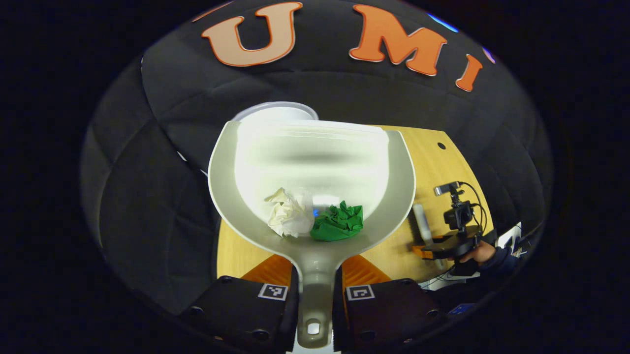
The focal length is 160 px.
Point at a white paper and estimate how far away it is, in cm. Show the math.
Position in the image: (292, 219)
Edge pixels: (270, 214), (312, 209)
Span in the image = sqrt((312 - 270)^2 + (214 - 209)^2) = 42 px
Actual span: about 4.1 cm
Distance = focal length * actual span / span in the image = 160 * 4.1 / 42 = 15.6 cm
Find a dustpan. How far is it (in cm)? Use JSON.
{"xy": [337, 160], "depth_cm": 16.3}
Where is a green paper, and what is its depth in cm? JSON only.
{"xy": [337, 225], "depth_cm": 14.2}
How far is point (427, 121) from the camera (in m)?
0.60
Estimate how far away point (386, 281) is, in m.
0.06
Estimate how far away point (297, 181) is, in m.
0.16
